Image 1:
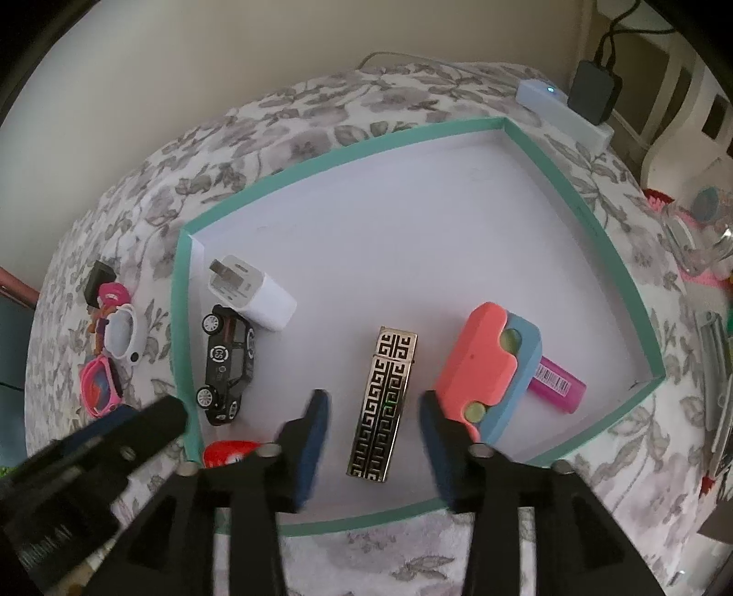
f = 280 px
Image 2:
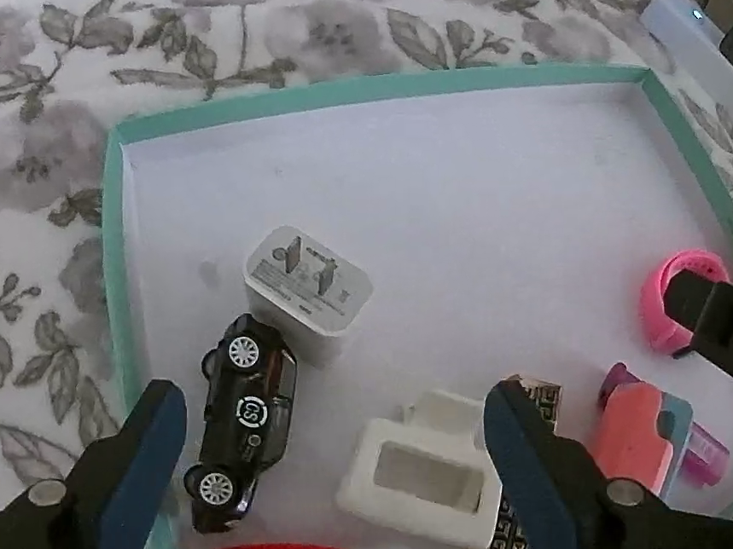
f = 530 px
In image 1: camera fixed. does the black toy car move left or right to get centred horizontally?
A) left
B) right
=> B
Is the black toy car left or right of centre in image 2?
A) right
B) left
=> B
